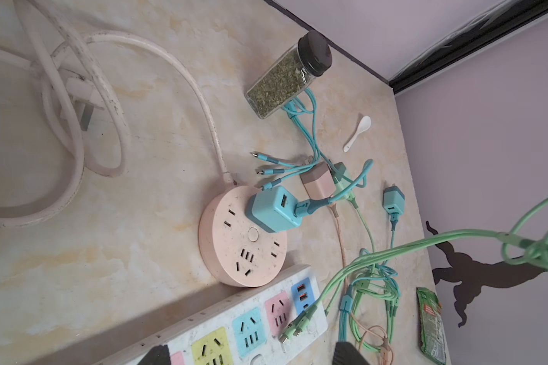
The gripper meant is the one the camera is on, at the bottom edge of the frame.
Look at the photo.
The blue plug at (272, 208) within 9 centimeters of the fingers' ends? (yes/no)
No
